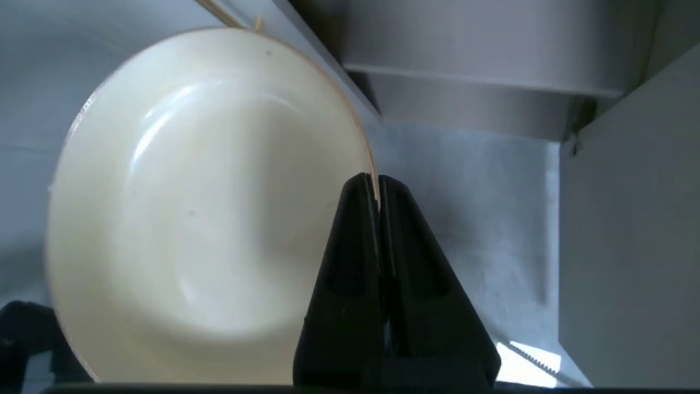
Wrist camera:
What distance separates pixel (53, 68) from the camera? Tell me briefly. Roughly 0.583 meters.
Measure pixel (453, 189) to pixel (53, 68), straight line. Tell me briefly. Best guess: 0.870 meters.
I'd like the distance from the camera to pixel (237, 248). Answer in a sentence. It's roughly 0.183 meters from the lens.
